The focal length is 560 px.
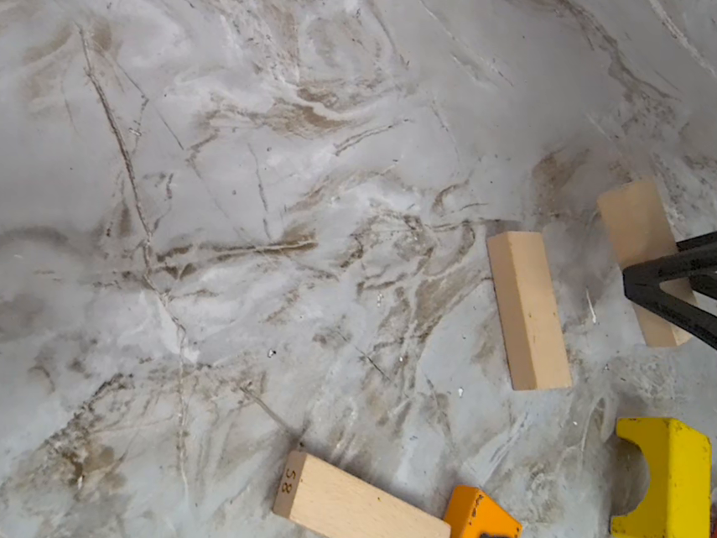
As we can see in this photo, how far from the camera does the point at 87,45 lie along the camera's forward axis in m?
0.22

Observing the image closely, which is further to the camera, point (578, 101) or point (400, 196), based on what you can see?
point (578, 101)

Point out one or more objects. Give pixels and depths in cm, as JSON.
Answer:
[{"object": "yellow block", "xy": [663, 484], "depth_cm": 33.2}]

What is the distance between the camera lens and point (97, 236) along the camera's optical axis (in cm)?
21.2

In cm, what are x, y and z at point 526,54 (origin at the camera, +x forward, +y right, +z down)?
(39.4, 9.6, -12.4)

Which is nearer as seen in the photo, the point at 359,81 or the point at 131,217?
the point at 131,217

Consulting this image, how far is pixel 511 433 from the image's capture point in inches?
12.58

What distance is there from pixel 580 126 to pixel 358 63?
16.4cm

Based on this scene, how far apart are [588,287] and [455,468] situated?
0.461ft

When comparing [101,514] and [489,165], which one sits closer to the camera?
[101,514]

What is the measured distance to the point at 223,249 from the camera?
0.24m

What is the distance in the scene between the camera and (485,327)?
1.063 feet

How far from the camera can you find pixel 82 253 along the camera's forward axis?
0.21m

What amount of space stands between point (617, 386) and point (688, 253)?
9.5 cm

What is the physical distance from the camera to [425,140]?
329mm

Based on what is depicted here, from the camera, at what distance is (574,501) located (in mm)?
334

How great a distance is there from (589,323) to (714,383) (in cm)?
10.5

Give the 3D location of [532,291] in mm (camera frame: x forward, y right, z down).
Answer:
(328, 81, 10)
